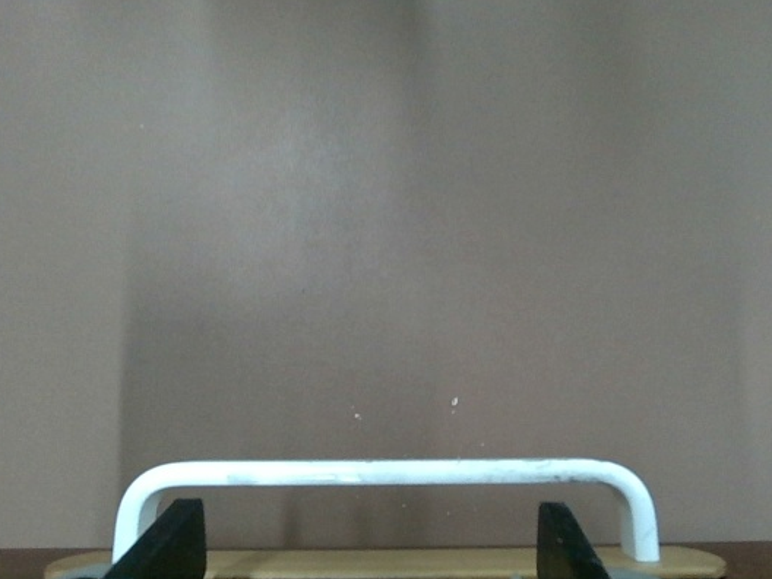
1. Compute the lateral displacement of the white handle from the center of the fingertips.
Left by 3.0 inches.
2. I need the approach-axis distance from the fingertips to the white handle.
Around 0.7 inches.
